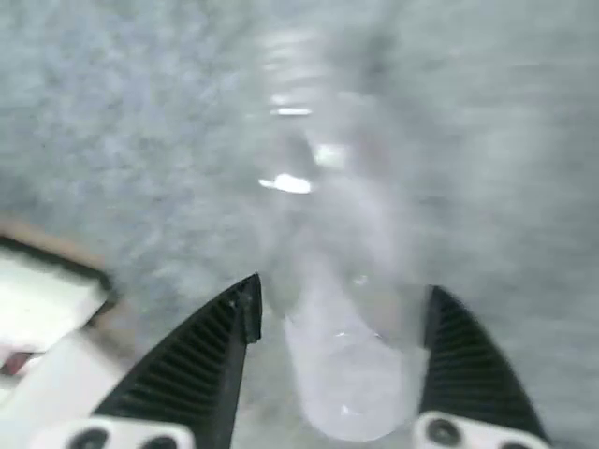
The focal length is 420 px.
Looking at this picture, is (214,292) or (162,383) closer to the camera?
(162,383)

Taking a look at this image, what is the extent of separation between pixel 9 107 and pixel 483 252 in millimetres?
156

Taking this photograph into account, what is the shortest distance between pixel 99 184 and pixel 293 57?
0.270 feet

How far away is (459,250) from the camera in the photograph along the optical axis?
0.128 metres

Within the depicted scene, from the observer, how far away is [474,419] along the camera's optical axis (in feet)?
0.260

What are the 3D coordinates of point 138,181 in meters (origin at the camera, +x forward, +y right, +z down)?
(0.141, -0.057, -0.014)

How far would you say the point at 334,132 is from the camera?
118mm

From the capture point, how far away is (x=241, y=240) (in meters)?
0.145

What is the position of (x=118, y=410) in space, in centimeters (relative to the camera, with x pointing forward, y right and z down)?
(8.0, -3.6, 3.5)

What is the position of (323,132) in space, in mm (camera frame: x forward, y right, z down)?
(119, 4, -26)

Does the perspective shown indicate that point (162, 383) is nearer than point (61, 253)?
Yes

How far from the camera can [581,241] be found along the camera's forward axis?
11.9cm

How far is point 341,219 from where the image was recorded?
132 mm

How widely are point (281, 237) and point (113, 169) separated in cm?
6.0

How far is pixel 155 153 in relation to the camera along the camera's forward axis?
0.438 ft

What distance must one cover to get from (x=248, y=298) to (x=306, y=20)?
76 mm

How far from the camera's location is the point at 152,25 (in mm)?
113

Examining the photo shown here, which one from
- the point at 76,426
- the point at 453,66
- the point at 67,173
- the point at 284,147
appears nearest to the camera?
the point at 76,426

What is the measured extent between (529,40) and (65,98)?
0.130 m

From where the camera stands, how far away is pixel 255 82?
0.377 feet

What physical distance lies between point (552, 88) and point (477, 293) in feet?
0.210

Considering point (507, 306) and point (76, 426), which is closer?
point (76, 426)

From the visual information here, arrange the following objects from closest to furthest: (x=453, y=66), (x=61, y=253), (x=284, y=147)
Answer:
(x=453, y=66) < (x=284, y=147) < (x=61, y=253)
